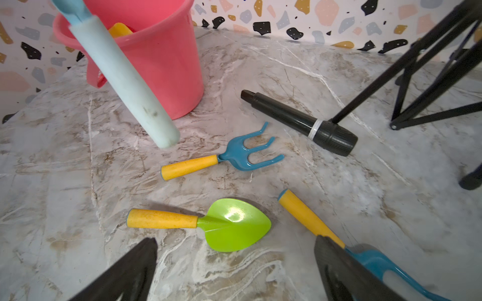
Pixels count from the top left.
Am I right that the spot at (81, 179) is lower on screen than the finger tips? nope
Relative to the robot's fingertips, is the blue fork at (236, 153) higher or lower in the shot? higher
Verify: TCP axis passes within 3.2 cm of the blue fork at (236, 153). nope
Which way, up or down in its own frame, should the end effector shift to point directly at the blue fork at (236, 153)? down
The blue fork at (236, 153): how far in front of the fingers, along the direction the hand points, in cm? 21.8 cm
